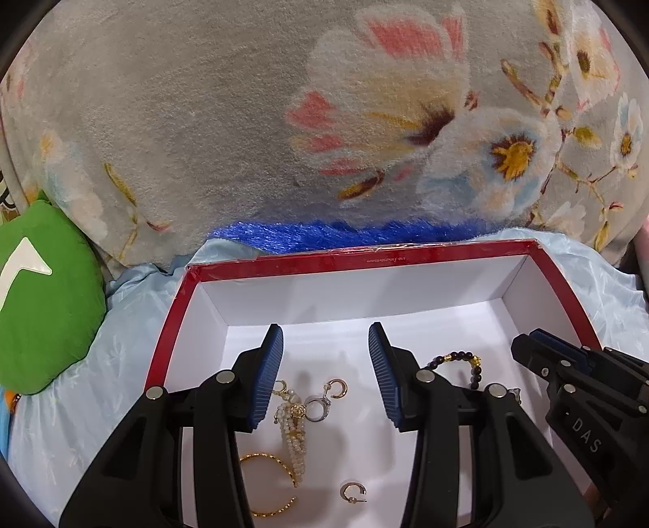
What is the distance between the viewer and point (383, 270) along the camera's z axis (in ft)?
0.639

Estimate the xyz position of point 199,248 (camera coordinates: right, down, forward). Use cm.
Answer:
(-16.8, -2.1, 30.6)

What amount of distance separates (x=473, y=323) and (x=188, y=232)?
0.354m

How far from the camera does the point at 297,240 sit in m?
0.293

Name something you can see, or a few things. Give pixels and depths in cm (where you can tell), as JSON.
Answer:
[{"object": "pearl earring", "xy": [294, 427], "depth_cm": 16.5}, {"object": "red box", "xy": [446, 254], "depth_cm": 18.7}, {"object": "silver ring", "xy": [319, 408]}]

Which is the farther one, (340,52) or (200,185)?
(200,185)

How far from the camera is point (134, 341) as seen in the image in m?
0.222

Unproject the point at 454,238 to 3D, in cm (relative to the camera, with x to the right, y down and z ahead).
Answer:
(18.1, -3.5, 31.3)

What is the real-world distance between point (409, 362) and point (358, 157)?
0.685 ft

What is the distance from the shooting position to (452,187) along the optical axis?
26.5 centimetres

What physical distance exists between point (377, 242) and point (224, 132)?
0.222 metres

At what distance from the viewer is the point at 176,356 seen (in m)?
0.149

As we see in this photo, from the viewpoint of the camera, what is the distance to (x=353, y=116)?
0.201 meters

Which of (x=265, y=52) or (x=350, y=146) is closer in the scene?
(x=265, y=52)

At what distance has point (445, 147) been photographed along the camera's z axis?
0.734 feet

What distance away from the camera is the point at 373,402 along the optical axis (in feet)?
0.596

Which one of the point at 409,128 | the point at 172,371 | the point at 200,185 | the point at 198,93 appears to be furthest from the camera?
the point at 200,185

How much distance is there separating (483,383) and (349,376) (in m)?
0.128
